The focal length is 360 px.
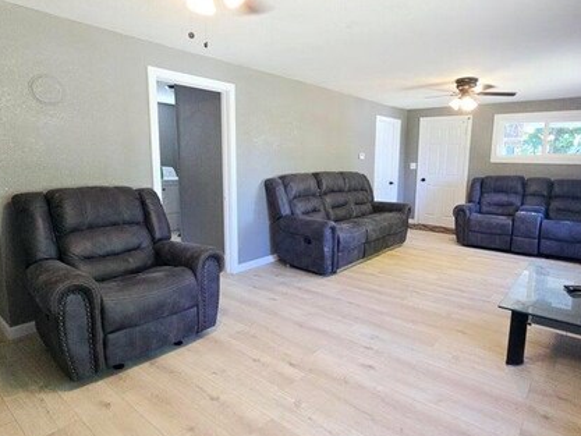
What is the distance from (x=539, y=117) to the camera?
208 inches

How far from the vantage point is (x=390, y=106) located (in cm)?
642

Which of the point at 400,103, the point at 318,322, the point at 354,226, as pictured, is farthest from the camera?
the point at 400,103

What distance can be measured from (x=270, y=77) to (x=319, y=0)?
6.84 feet

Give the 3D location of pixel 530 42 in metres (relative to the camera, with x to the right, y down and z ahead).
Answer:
(1.95, -1.42, 2.71)

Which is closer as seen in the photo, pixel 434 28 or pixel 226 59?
pixel 434 28

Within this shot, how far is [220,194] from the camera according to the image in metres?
4.15

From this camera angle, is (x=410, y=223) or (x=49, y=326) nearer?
(x=49, y=326)

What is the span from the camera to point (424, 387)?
202cm

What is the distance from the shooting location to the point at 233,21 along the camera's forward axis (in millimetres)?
2646

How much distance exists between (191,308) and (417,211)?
18.0 feet

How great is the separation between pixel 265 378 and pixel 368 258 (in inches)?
107

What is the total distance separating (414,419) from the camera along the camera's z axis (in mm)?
1786

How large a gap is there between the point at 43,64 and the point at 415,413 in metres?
3.26

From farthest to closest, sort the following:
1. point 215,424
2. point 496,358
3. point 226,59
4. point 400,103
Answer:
point 400,103 > point 226,59 > point 496,358 > point 215,424

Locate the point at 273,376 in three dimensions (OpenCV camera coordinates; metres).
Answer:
(-0.08, 0.95, 2.19)

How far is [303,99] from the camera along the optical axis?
184 inches

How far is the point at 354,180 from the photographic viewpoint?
5.27m

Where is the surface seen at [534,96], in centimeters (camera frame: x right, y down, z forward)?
(364, -180, 499)

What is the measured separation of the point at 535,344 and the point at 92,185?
3484 millimetres

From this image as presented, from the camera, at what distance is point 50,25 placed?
8.83 ft

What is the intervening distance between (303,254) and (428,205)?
3732 millimetres
